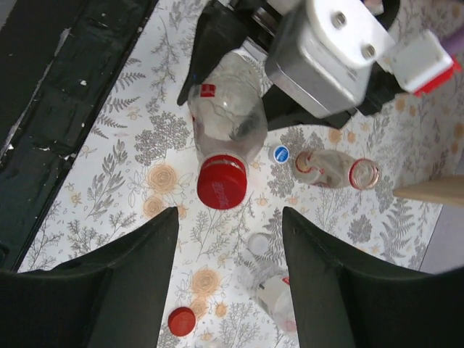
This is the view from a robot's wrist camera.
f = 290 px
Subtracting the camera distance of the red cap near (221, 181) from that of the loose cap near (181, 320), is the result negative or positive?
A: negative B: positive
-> B
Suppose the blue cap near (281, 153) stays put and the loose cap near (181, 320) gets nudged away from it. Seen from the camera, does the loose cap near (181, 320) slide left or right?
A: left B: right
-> A
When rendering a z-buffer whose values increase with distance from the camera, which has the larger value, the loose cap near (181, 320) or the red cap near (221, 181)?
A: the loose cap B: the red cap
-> A
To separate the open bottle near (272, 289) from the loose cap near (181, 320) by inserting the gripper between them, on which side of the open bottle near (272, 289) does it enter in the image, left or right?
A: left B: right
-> A
